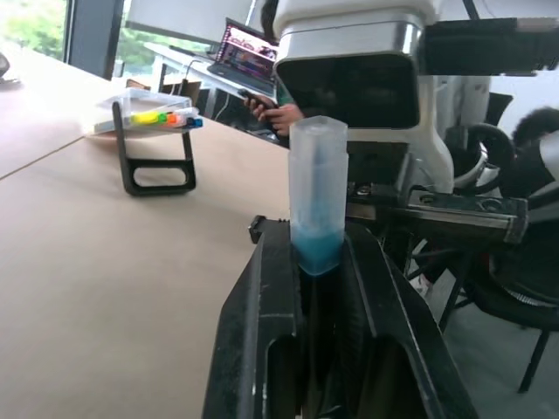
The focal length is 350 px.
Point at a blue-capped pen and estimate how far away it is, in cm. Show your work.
Position in the image: (316, 196)
Edge pixels: (318, 117), (318, 275)
Size in the image = 275 - 117 = 158 px
Physical size ≈ 3.3 cm
Depth = focal length · physical size / size in the image = 350 · 3.3 / 158 = 7.3 cm
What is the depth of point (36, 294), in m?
0.196
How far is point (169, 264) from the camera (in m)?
0.265
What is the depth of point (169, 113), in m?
0.341
